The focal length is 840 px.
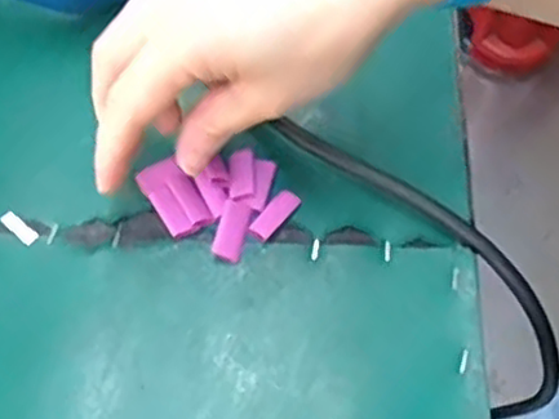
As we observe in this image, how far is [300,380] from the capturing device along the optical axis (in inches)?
13.33

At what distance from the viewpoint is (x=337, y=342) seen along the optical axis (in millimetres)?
348

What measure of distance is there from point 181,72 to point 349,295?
0.396 feet

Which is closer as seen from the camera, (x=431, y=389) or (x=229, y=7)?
(x=229, y=7)

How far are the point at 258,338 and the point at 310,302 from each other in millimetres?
27

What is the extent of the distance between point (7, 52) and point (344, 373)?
225 millimetres

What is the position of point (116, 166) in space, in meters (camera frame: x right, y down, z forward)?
(-0.065, -0.017, 0.335)

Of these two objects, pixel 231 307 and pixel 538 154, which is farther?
pixel 538 154

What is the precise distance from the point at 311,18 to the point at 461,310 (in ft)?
0.455

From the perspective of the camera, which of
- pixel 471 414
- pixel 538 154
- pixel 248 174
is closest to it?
pixel 471 414

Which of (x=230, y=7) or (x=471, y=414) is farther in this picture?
(x=471, y=414)

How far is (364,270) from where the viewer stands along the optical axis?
36.4cm

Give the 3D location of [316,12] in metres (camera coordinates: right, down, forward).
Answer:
(0.013, -0.069, 0.296)

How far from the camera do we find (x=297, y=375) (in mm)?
339

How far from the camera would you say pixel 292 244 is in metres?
0.367

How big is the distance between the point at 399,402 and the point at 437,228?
0.253 ft

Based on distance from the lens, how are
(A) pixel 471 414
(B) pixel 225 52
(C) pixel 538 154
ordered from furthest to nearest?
(C) pixel 538 154
(A) pixel 471 414
(B) pixel 225 52

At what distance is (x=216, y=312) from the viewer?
352 millimetres

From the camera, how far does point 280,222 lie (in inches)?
14.38

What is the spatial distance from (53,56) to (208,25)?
0.132 metres

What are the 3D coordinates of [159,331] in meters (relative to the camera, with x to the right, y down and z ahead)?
(-0.050, 0.051, 0.349)

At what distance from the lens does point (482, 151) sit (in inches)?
45.25

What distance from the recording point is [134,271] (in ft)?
1.181
